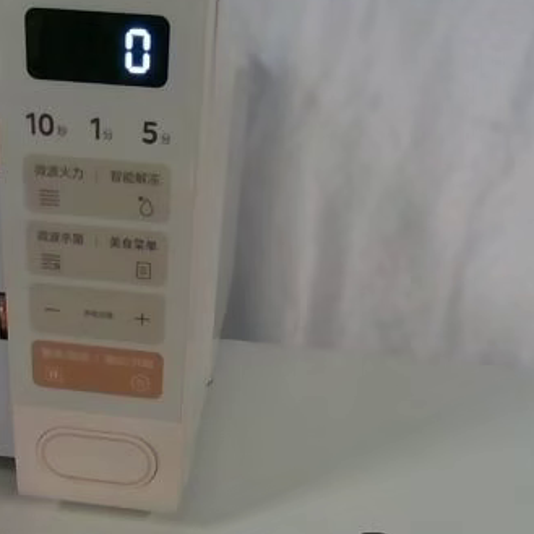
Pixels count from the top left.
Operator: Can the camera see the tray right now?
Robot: no
Operator: Locate the oval door button and estimate the distance from the camera (centimetres).
Robot: x=101, y=455, 29.9 cm
